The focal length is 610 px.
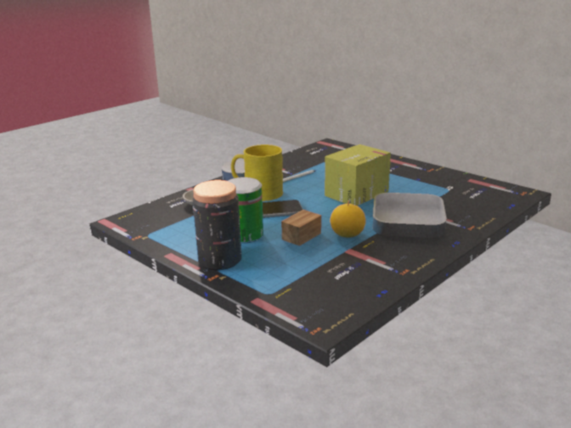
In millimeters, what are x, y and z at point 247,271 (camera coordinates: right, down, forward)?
(-66, 101, 1073)

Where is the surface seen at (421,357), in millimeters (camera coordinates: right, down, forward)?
(519, 548, 2352)

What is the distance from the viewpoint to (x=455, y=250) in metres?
1.13

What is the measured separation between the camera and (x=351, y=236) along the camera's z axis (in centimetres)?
116.7

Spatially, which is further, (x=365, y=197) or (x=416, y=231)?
(x=365, y=197)

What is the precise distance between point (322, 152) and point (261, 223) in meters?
0.54

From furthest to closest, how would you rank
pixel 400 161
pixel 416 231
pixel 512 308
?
1. pixel 512 308
2. pixel 400 161
3. pixel 416 231

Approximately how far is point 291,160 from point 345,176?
315mm

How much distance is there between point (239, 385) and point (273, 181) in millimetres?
1124

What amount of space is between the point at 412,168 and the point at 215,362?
1.22 m

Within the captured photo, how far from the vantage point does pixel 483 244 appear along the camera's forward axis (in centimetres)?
116.4

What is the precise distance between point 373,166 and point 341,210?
0.676ft

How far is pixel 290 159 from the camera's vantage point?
1.61 m

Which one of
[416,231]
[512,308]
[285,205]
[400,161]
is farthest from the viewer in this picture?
[512,308]

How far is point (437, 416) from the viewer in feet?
6.76

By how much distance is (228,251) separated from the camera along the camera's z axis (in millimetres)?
1062

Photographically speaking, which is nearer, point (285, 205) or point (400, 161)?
point (285, 205)

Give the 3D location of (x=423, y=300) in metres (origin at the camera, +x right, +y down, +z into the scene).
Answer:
(0.610, 0.381, 2.716)

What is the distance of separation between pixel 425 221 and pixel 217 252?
0.44m

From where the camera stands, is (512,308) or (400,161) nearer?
(400,161)

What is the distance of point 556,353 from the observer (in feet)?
7.73

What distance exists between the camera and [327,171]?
4.419ft

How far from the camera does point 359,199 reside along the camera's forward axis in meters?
1.32
